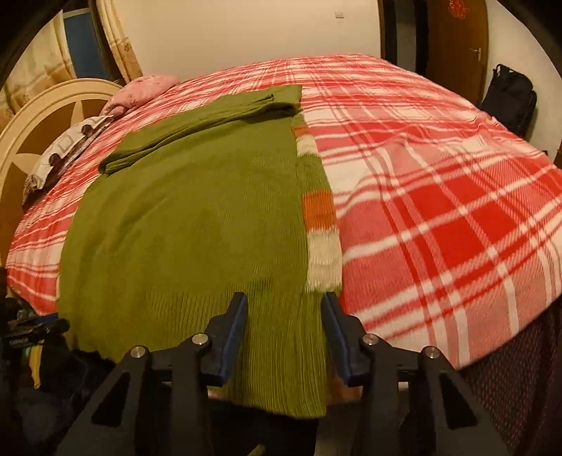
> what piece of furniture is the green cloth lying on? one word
bed
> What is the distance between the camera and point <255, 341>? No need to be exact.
11 centimeters
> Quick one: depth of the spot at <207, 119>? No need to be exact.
29 centimeters
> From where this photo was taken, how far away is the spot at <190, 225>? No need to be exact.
18 centimeters
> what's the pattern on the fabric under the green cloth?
red and white stripes
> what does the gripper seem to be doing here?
It looks like it's folding or spreading out a green cloth.
